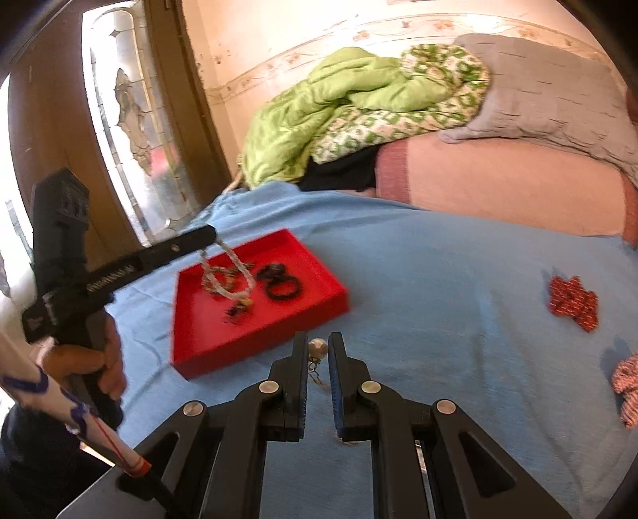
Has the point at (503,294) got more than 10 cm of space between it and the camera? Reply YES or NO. YES
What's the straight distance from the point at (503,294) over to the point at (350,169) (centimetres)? Looks like 53.3 cm.
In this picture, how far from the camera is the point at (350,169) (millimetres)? Its depth is about 650 mm.
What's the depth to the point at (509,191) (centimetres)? Roughly 38.9 cm from the viewpoint.
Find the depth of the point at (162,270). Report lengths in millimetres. The depth is 507 mm.
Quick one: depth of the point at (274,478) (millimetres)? The point at (274,478) sits about 157 mm away.
